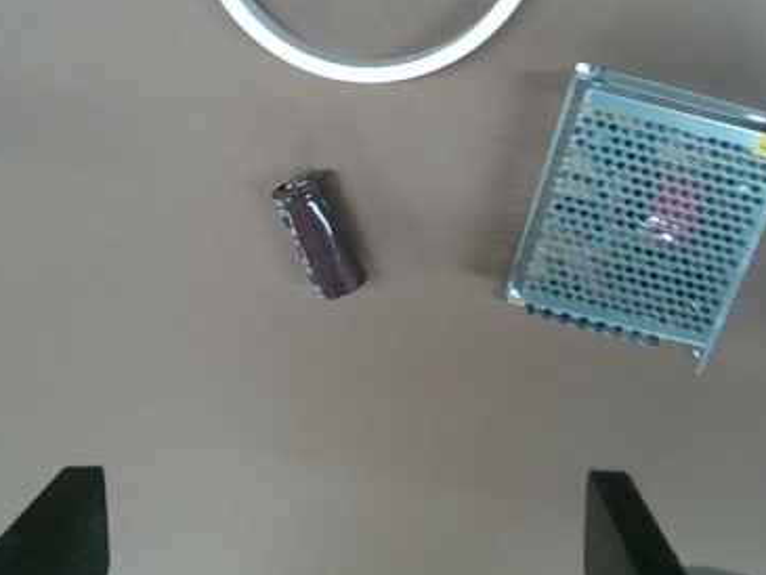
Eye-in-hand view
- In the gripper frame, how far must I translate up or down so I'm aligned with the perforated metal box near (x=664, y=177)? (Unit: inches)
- Around 2.2in up, I think.
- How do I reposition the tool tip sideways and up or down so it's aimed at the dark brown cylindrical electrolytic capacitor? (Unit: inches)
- Slide 0.8in to the left and 0.3in up.
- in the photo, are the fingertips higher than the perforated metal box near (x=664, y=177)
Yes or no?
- No.
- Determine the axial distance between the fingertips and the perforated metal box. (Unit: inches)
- 8.5in along the approach axis.
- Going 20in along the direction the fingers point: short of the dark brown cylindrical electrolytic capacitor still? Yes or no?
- no
